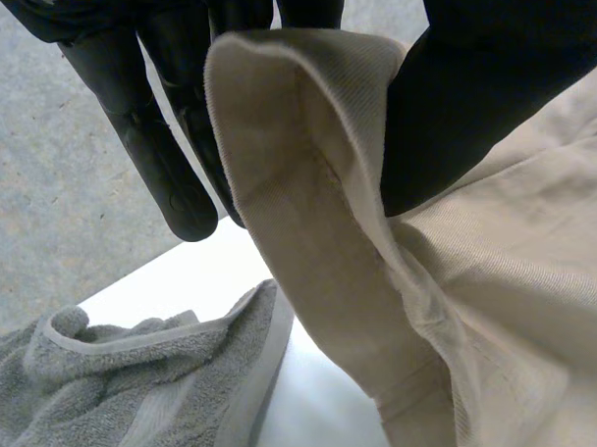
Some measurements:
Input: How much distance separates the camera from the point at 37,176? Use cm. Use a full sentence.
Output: The distance between the camera and the point at 37,176 comes out to 53.5 cm.
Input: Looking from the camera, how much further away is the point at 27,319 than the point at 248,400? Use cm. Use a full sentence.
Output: Along the depth axis, the point at 27,319 lies beyond the point at 248,400 by 32.3 cm.
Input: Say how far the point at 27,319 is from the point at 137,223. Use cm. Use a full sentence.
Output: The distance from the point at 27,319 to the point at 137,223 is 20.7 cm.
